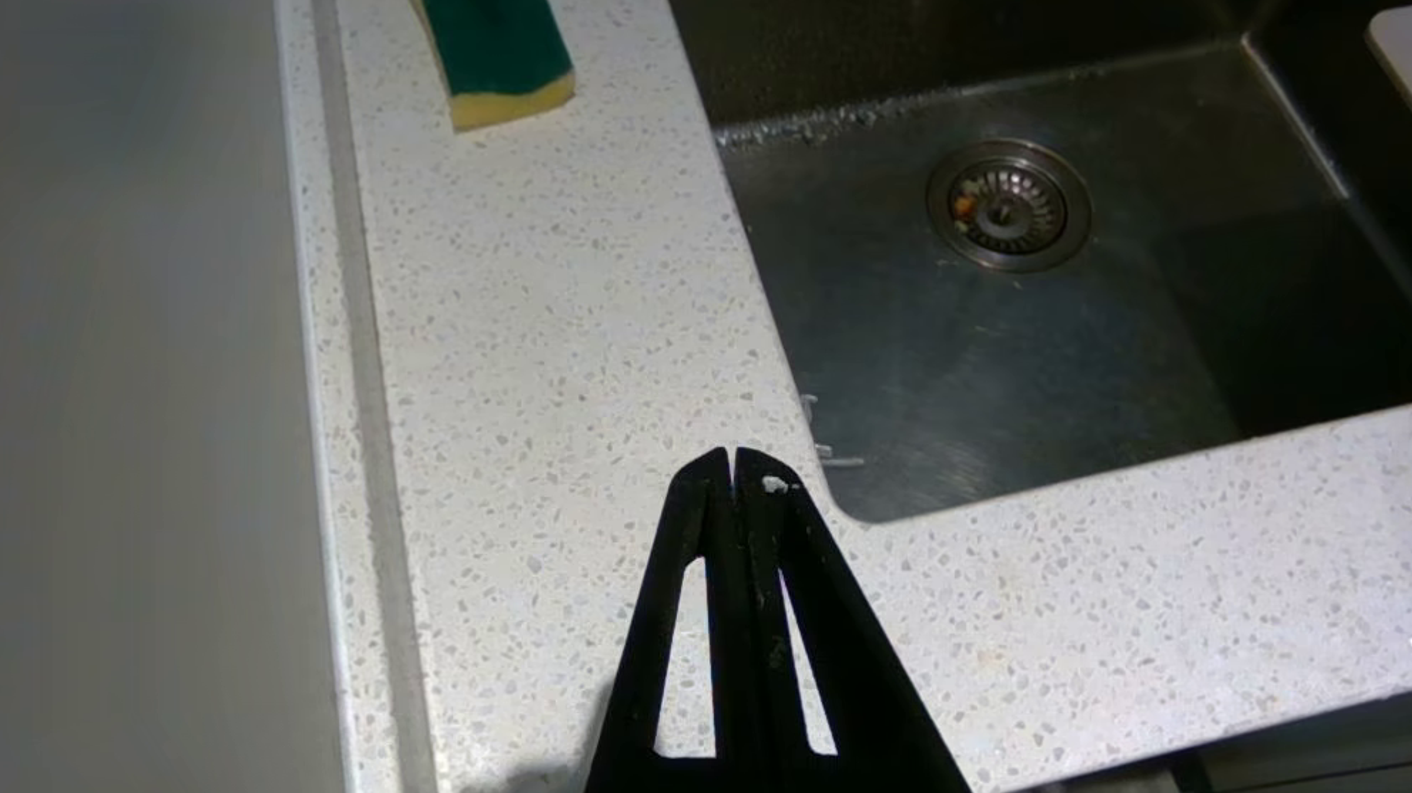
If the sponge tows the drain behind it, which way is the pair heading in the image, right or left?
left

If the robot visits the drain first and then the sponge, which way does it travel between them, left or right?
left

